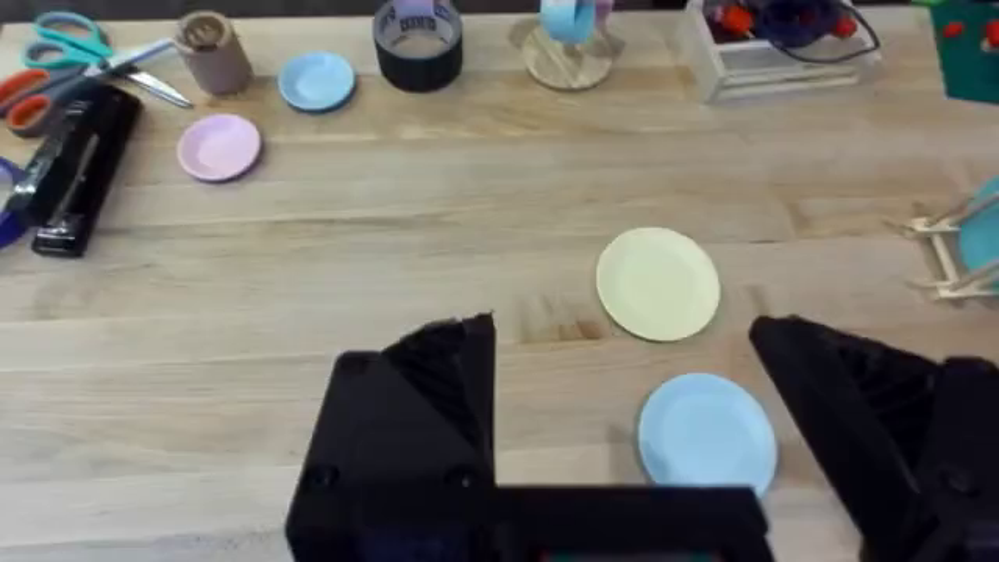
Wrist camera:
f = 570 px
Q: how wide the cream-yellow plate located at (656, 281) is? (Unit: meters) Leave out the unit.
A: 0.118
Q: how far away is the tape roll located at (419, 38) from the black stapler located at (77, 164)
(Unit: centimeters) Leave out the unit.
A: 36.1
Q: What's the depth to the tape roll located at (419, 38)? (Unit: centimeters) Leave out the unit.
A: 63.6
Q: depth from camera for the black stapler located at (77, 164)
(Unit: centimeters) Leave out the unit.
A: 52.5
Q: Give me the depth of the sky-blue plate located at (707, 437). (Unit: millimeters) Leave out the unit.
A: 478
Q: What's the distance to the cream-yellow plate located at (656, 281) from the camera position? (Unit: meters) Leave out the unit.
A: 0.535
